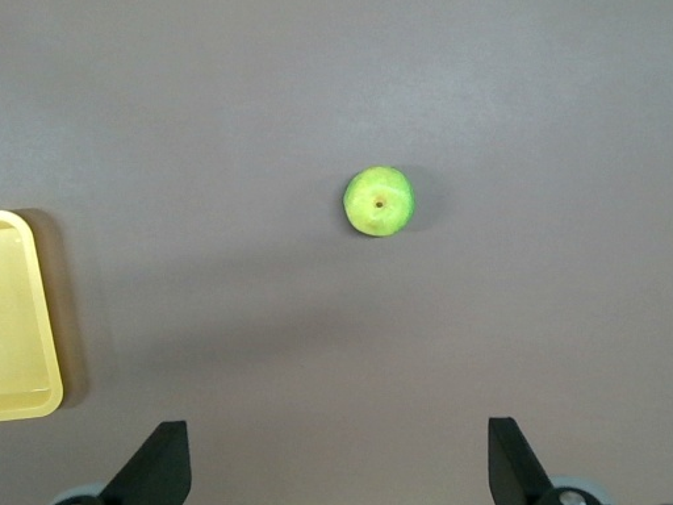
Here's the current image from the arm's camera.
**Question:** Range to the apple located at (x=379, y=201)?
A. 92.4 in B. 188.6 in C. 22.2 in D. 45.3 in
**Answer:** C. 22.2 in

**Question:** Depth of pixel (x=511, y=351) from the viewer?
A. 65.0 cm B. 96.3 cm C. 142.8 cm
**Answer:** A. 65.0 cm

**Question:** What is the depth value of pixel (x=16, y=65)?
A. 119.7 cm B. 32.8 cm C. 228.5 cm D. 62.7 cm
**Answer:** D. 62.7 cm

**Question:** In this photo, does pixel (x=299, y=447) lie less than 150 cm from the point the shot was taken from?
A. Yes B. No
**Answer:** A. Yes

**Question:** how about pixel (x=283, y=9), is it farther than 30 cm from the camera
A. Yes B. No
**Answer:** A. Yes

